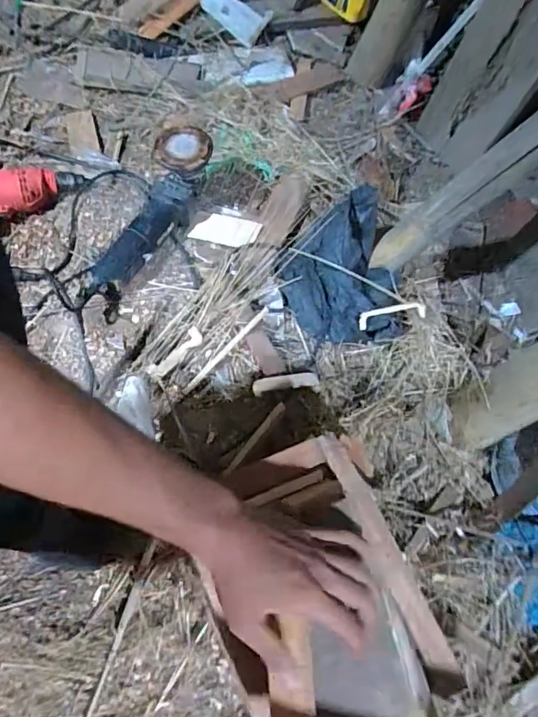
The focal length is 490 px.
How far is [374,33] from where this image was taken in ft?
3.174

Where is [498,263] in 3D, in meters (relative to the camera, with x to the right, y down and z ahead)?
(0.407, -0.169, 0.880)

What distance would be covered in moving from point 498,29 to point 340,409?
26.09 inches

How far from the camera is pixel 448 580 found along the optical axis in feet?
1.827

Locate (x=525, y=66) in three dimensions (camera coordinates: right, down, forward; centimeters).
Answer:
(39.6, -45.1, 77.5)

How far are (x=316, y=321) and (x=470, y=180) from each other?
28.2 centimetres

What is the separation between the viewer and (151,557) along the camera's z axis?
62.7cm

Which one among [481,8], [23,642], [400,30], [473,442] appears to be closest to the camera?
[23,642]

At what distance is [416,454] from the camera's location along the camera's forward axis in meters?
0.672

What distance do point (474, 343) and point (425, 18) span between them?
654mm

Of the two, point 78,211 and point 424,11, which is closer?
point 78,211

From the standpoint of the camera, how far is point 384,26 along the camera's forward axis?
953mm

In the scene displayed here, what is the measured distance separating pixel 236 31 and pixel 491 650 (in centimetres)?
114.7

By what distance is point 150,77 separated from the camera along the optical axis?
967mm

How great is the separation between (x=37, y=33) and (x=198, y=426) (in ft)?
2.916

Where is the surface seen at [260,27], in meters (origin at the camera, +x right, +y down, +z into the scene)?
(-0.019, -0.675, 1.012)

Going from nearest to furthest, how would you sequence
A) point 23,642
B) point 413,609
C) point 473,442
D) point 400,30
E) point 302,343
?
point 413,609, point 23,642, point 473,442, point 302,343, point 400,30

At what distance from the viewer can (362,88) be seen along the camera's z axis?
1029mm

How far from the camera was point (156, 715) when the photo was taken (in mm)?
557

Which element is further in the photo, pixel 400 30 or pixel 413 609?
pixel 400 30

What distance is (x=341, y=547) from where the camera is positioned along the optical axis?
406 mm

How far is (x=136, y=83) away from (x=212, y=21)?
21.0 cm

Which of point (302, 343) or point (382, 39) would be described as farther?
point (382, 39)
